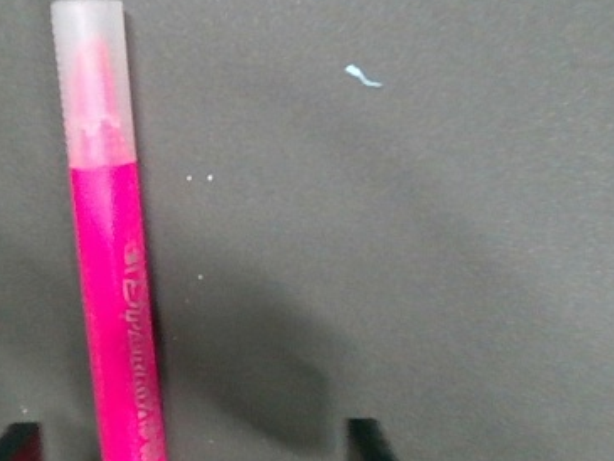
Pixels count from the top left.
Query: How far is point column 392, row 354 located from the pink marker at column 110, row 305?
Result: 2.7 inches.
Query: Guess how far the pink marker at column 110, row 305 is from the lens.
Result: 5.7 inches.
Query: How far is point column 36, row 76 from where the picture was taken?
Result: 5.7 inches.
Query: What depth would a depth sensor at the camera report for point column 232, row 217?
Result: 6.0 inches.
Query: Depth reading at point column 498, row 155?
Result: 6.0 inches.
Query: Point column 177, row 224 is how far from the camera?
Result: 6.0 inches.
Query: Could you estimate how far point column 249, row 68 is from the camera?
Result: 5.7 inches.
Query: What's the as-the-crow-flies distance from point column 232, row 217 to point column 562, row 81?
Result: 3.1 inches.
